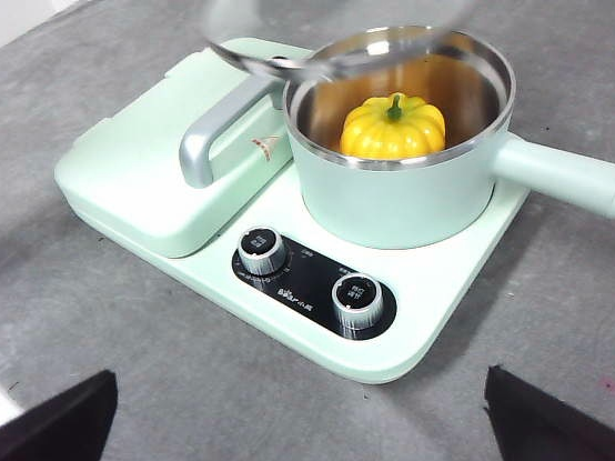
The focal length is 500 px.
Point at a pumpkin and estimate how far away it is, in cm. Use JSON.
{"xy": [394, 126], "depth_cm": 37.5}
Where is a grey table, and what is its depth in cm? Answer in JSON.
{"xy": [213, 422], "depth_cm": 36.7}
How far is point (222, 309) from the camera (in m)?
0.43
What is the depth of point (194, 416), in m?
0.37
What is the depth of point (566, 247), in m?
0.41
